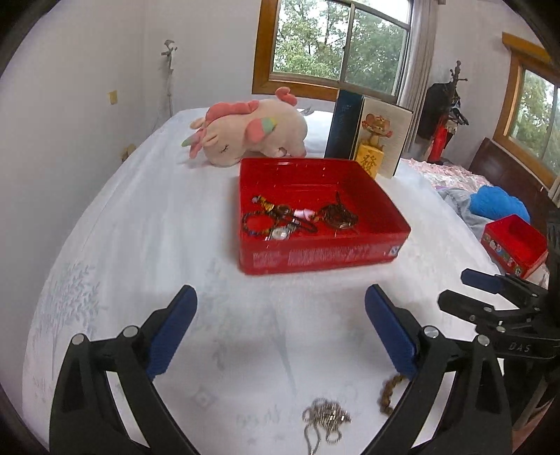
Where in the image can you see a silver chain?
[326,414]

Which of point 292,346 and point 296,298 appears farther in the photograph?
point 296,298

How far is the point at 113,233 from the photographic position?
0.317 m

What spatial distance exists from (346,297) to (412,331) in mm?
209

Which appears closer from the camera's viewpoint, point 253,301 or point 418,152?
point 253,301

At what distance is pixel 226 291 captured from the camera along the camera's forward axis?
26.5cm

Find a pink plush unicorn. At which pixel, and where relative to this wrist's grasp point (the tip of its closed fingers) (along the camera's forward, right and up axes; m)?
[251, 131], offset (0.308, -0.064, 0.253)

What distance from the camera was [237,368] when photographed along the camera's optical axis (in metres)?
0.194

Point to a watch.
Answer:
[280, 234]

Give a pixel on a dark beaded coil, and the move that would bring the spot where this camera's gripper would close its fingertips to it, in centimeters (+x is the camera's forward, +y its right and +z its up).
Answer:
[337,216], offset (25.1, 10.4, 6.1)

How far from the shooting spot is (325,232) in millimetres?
362

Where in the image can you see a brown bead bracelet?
(389,394)

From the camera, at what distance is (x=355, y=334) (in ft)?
0.758

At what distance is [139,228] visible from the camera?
1.092 feet

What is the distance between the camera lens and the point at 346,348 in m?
0.217

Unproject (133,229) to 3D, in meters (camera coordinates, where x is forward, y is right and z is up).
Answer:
(0.329, -0.272, 0.003)

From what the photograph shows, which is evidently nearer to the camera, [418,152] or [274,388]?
[274,388]

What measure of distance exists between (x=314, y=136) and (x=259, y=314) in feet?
2.256

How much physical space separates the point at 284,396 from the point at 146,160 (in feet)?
2.179

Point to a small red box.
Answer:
(514, 245)

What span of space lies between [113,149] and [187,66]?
889 mm

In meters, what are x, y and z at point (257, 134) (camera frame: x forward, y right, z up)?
(0.440, -0.053, 0.212)

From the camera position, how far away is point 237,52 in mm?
1288
